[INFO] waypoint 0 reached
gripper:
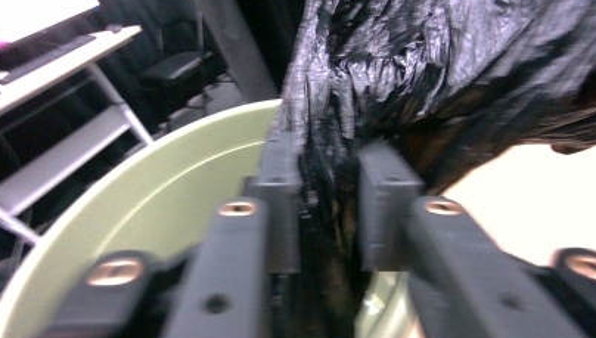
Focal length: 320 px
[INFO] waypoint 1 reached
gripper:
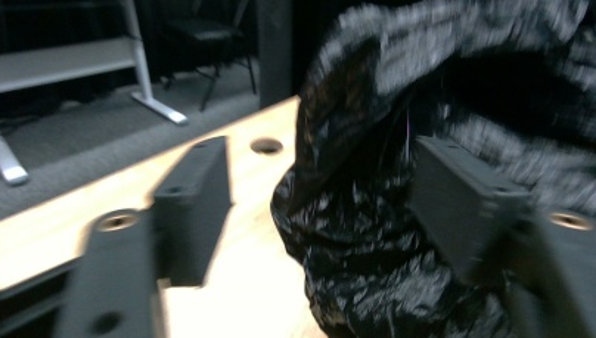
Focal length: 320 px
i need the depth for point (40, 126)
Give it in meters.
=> approx. 1.650 m
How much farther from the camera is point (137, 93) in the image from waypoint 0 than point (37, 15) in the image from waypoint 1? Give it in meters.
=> 0.481 m
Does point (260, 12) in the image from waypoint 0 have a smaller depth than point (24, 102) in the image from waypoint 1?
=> yes
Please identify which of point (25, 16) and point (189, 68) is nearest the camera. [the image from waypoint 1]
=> point (25, 16)
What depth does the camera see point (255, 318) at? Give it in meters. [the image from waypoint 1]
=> approx. 0.264 m
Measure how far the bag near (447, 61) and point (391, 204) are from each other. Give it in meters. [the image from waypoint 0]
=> approx. 0.041 m
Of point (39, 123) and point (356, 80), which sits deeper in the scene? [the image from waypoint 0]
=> point (39, 123)
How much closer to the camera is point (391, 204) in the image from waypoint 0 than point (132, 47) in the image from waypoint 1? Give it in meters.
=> 1.699 m
